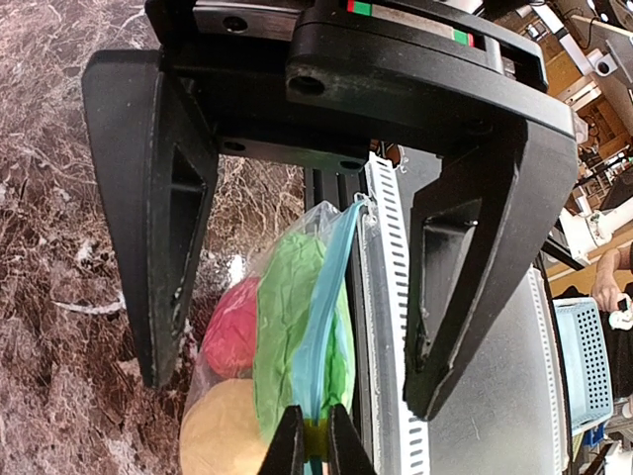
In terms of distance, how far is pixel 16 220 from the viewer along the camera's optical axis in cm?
16.6

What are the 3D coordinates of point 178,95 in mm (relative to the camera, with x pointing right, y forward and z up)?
(-29, 67, 32)

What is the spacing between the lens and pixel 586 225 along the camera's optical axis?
68.2cm

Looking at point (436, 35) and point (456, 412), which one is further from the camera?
point (456, 412)

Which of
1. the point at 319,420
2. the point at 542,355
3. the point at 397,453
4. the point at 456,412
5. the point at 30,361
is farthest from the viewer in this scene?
the point at 542,355

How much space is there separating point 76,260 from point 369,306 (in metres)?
0.235

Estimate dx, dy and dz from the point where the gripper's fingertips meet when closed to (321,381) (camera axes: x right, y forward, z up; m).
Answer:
(0.002, 0.009, 0.009)

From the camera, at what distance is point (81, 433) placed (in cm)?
14.3

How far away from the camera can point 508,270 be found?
6.6 centimetres

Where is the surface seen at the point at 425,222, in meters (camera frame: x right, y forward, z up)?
(0.039, 0.107, 0.006)

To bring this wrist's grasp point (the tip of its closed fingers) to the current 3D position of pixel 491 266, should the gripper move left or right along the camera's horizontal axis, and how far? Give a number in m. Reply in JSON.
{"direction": "right", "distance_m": 0.037}

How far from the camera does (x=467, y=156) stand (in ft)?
0.276

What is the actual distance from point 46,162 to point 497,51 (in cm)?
26.7

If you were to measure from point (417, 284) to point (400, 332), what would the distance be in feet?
0.704

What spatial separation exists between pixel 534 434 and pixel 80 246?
1.910 ft

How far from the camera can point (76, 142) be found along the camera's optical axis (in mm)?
210

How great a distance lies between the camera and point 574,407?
56.2 centimetres

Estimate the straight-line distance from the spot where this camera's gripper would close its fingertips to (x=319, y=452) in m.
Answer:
0.011

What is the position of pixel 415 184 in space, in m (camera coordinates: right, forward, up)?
(0.138, 0.416, 0.070)

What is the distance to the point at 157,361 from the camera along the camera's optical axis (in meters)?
0.073

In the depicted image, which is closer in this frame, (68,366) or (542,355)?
(68,366)

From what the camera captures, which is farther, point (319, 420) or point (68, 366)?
point (68, 366)

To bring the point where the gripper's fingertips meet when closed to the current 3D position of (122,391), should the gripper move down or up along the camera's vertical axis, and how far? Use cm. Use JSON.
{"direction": "down", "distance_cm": 3.7}

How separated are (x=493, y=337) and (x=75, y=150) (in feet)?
1.601

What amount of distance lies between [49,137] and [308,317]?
23.7 cm

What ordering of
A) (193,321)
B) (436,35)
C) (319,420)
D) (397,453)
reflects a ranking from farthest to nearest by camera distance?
(397,453), (193,321), (319,420), (436,35)

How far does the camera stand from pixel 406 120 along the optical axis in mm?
74
